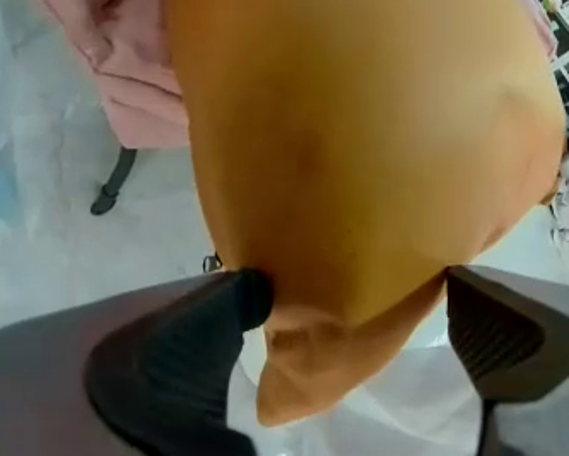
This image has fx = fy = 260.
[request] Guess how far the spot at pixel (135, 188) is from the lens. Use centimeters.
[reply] 54.1 centimeters
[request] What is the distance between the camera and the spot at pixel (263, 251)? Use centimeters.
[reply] 10.4 centimeters
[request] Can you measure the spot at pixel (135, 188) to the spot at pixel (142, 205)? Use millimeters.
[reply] 39 millimeters
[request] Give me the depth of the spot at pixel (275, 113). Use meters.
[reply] 0.097 meters
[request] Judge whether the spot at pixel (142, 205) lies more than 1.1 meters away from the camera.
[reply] No
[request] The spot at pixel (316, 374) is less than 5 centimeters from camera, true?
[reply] No
